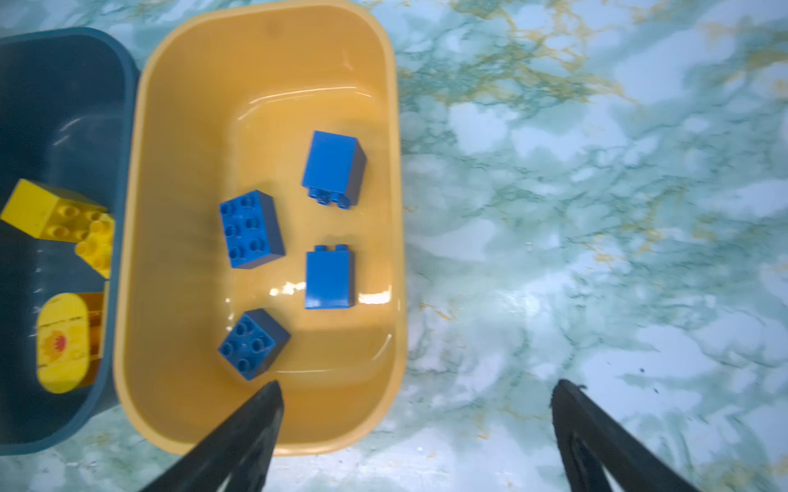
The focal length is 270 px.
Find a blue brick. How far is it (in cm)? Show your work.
Location: (253, 236)
Edge pixels: (243, 195), (259, 265)
Apparent span = sqrt((259 - 243)^2 + (265 - 195)^2) = 72 px
Real span: about 5.0 cm
Depth = focal length * real span / apparent span = 270 * 5.0 / 72 = 18.8 cm
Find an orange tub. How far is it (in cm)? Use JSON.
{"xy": [258, 76], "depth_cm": 21.4}
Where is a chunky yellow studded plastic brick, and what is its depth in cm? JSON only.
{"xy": [94, 250], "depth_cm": 18.6}
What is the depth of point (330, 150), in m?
0.190
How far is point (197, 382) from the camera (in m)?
0.179
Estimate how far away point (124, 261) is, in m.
0.156
